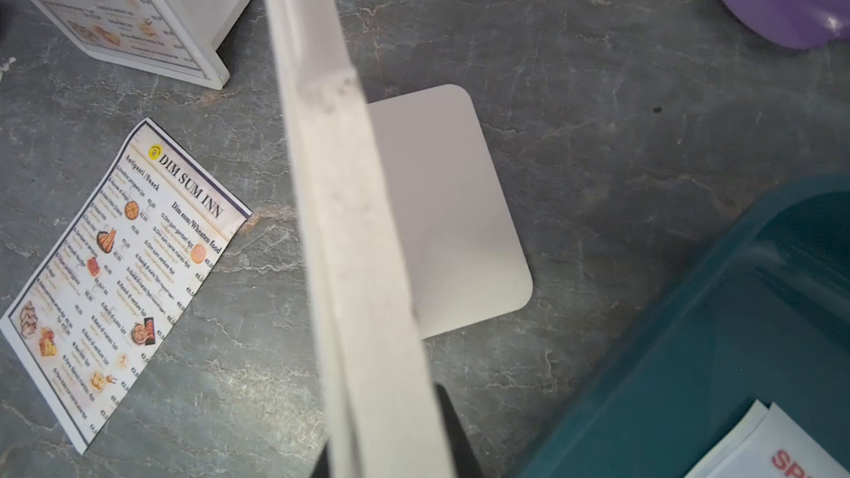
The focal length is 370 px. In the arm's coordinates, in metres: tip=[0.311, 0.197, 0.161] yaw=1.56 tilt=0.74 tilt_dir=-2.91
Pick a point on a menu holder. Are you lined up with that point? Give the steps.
Menu holder: pixel (147, 10)
Spot straight below the gripper: (444, 345)
Error right in the image ≈ -0.193 m
Error up in the image ≈ 0.204 m
Image right, in the arm's axes = (cos(yaw), sin(yaw)) = (cos(1.56), sin(1.56)) = (0.011, 1.000)
Image up, in the arm's axes = (-sin(yaw), cos(yaw)) = (-1.000, 0.011)
Move = error right * image right + error up * image up = -0.193 * (0.011, 1.000) + 0.204 * (-1.000, 0.011) = (-0.206, -0.191) m
Goal = tip + move = (0.311, 0.197) + (-0.206, -0.191) = (0.105, 0.006) m
Length of the move = sqrt((-0.206)^2 + (-0.191)^2) = 0.281 m
Lined up (within 0.02 m)? 0.281 >= 0.02, so no
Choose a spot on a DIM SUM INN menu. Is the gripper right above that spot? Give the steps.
DIM SUM INN menu: pixel (106, 295)
Spot straight below the gripper: (444, 345)
Error right in the image ≈ -0.270 m
Error up in the image ≈ 0.026 m
Image right, in the arm's axes = (cos(yaw), sin(yaw)) = (cos(1.56), sin(1.56)) = (0.011, 1.000)
Image up, in the arm's axes = (-sin(yaw), cos(yaw)) = (-1.000, 0.011)
Move = error right * image right + error up * image up = -0.270 * (0.011, 1.000) + 0.026 * (-1.000, 0.011) = (-0.029, -0.270) m
Goal = tip + move = (0.311, 0.197) + (-0.029, -0.270) = (0.282, -0.073) m
Length of the move = sqrt((-0.029)^2 + (-0.270)^2) = 0.272 m
Lined up (within 0.02 m)? 0.272 >= 0.02, so no
